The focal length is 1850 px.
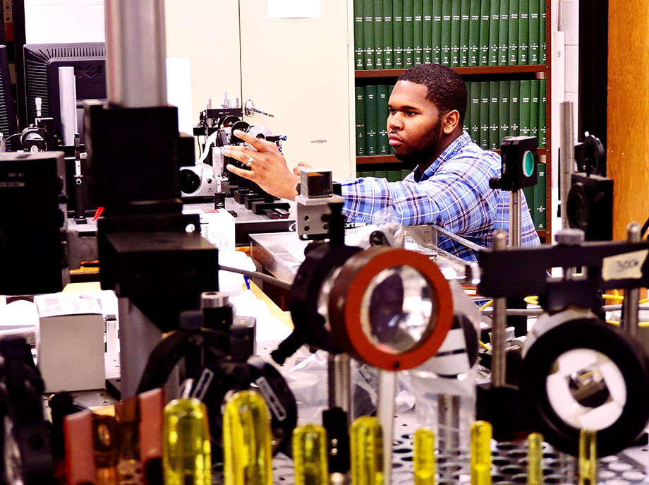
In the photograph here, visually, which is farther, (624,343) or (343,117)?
(343,117)

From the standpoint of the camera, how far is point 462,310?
5.38ft

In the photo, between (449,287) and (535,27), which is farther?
(535,27)

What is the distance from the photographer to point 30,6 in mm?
8570

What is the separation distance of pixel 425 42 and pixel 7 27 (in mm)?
1944

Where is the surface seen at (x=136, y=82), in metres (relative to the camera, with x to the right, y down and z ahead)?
(-0.17, -0.14, 1.65)

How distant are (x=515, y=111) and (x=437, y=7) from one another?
69 cm

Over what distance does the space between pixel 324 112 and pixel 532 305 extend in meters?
5.25

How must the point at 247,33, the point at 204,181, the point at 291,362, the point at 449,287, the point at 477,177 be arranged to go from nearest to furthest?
the point at 449,287 < the point at 291,362 < the point at 477,177 < the point at 204,181 < the point at 247,33

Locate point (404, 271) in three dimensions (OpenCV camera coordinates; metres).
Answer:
(0.06, 0.02, 1.34)

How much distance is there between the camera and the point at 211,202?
20.9 feet

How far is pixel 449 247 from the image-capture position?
4961mm

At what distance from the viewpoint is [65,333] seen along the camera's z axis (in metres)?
2.45

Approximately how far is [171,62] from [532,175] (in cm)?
277

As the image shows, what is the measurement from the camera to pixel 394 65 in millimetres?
8656

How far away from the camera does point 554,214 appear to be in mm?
8875

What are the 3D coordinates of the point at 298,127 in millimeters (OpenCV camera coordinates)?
(-117, -510, 8234)

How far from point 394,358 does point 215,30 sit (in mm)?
6689

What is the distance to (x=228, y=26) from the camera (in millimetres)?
7949

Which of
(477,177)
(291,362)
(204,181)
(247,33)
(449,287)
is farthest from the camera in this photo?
(247,33)

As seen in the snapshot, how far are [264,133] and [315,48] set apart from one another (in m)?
2.30

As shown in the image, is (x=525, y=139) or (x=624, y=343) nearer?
(x=624, y=343)

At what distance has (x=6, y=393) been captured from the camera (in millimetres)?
1232
